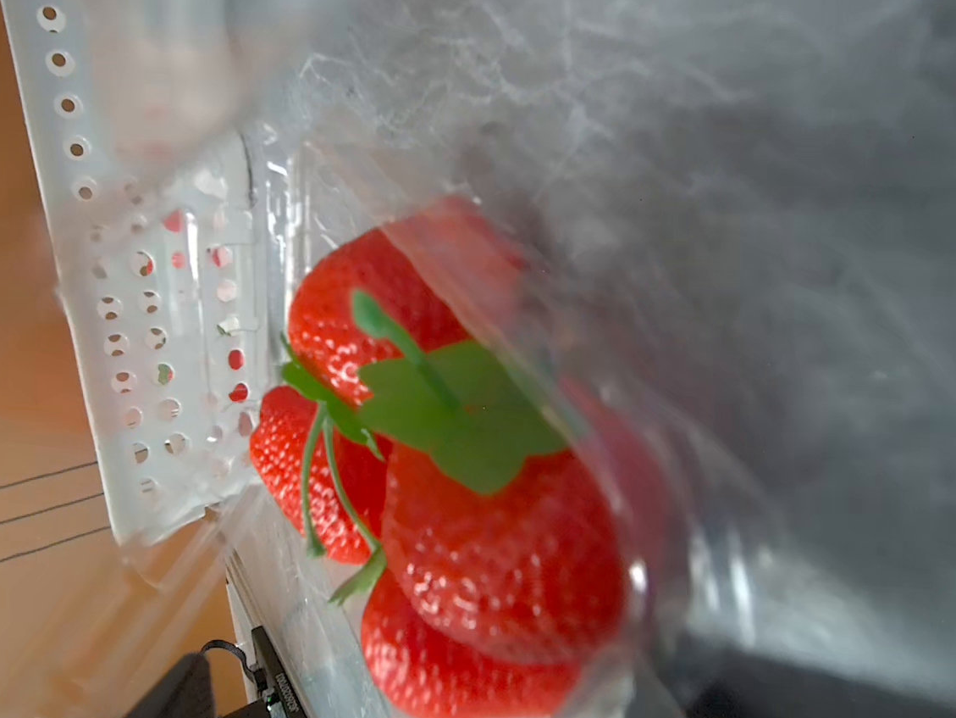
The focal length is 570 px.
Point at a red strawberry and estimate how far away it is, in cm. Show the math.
Position in the image: (444, 683)
Endpoints: (362, 626), (547, 716)
Span in the image = √((547 − 362)² + (716 − 626)²) = 206 px
Physical span ≈ 3.5 cm
Depth = focal length × physical span ÷ span in the image = 570 × 3.5 ÷ 206 = 9.7 cm
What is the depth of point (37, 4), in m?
0.209
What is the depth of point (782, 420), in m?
0.068
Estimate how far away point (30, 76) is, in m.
0.209
